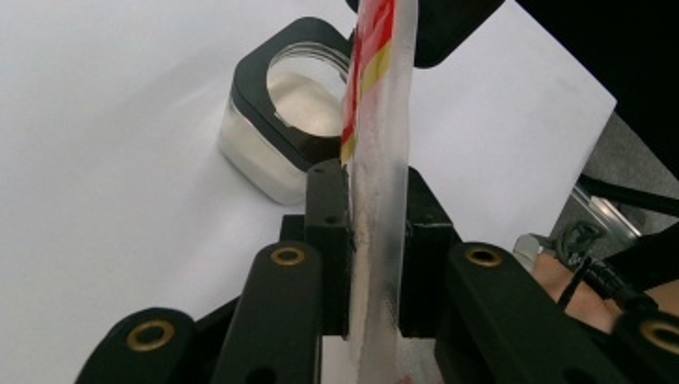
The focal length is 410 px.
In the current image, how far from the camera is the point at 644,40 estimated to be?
37.79 inches

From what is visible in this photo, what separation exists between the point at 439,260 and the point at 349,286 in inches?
0.75

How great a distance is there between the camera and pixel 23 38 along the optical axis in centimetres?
23.9

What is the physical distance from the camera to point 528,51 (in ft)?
1.33

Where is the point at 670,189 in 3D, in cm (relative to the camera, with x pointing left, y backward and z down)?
(-108.6, -137.8, -1.0)

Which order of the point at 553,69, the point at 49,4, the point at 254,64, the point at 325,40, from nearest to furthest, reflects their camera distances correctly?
the point at 254,64, the point at 325,40, the point at 49,4, the point at 553,69

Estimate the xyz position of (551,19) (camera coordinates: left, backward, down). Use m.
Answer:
(-0.530, -1.035, -0.434)

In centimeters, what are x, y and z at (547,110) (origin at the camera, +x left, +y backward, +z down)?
(-19.7, -39.4, -7.7)

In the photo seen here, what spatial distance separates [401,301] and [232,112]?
16.4 cm

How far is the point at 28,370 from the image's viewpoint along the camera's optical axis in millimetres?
197

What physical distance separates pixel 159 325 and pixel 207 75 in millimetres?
250

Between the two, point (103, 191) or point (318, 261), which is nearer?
point (318, 261)

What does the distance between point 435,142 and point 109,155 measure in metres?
0.24

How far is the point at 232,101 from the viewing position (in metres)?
0.21

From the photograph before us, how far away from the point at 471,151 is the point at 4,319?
0.33 meters

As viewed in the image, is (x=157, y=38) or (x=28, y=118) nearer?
(x=28, y=118)

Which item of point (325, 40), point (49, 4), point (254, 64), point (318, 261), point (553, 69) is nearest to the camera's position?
point (318, 261)

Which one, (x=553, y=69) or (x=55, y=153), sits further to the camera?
(x=553, y=69)

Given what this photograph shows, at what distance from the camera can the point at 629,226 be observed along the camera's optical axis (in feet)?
4.49

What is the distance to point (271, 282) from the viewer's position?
6.7 centimetres

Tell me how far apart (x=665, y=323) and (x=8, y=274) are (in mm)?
267

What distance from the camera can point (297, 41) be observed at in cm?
21.4

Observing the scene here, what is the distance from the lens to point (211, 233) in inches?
9.86
